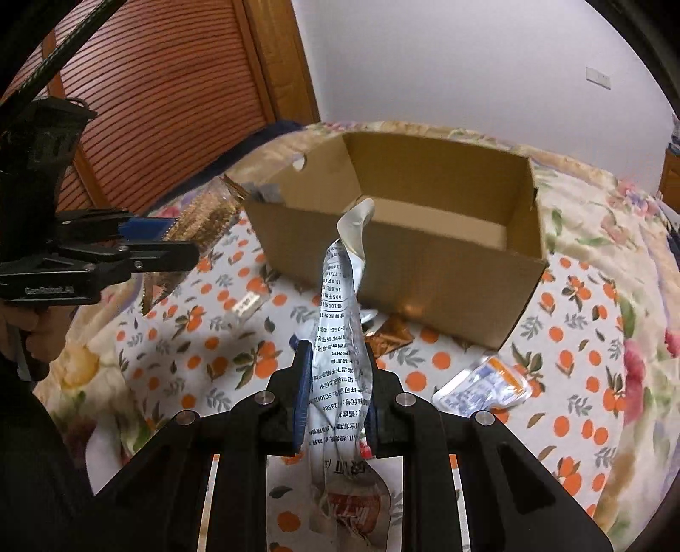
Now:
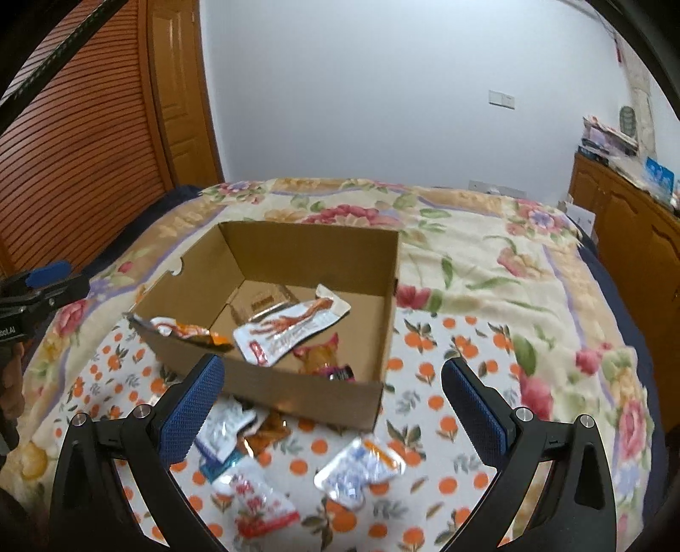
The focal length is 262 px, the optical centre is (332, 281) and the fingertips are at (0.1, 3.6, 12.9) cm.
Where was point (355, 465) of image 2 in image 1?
[481, 384]
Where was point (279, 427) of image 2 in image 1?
[401, 332]
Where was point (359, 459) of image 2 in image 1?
[485, 378]
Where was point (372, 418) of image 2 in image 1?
[506, 332]
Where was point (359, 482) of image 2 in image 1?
[485, 402]
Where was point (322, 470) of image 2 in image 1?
[442, 388]
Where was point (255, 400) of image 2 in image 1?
[376, 298]
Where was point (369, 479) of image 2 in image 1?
[495, 401]
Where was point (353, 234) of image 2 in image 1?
[482, 153]
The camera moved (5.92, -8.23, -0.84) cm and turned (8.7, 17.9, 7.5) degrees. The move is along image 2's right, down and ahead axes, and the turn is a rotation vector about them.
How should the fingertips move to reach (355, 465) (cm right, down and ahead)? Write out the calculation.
In image 1: (481, 384)
Lens distortion: too large to triangulate
Depth: about 22.4 cm
Right of the camera: about 2.4 cm
Down from the camera: about 19.3 cm
From the fingertips = (right, down, depth) - fingertips = (2.4, 19.3, 22.4) - (0.1, 3.6, 12.9) = (2.3, 15.7, 9.5) cm
If I closed now, would that point be between the fingertips? no
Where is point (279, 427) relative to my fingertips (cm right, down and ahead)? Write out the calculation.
In image 1: (401, 332)
Lens distortion: too large to triangulate
Depth: about 26.4 cm
Right of the camera: about -6.1 cm
Down from the camera: about 16.9 cm
From the fingertips = (right, down, depth) - fingertips = (-6.1, 16.9, 26.4) - (0.1, 3.6, 12.9) = (-6.2, 13.3, 13.5) cm
If I closed now, would that point be between the fingertips? no
